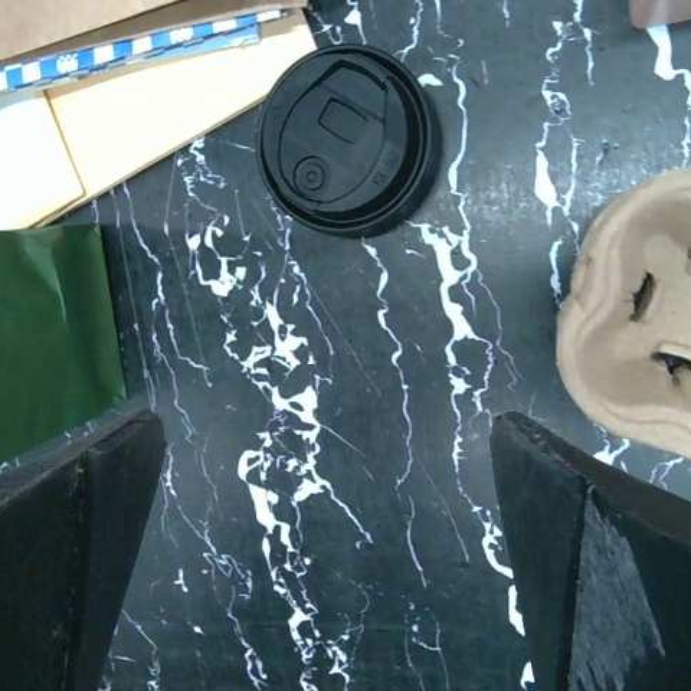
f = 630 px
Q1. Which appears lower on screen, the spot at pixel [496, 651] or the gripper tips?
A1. the spot at pixel [496, 651]

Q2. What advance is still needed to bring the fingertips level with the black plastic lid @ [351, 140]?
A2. 17.8 centimeters

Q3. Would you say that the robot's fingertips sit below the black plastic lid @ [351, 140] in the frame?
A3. yes

